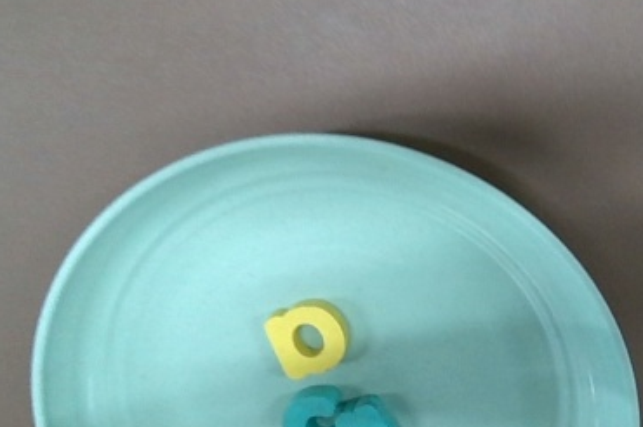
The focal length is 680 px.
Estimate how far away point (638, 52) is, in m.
0.200
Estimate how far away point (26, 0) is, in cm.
21.1
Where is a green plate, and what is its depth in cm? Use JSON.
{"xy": [134, 282], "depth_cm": 22.2}
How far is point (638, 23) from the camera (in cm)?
19.8
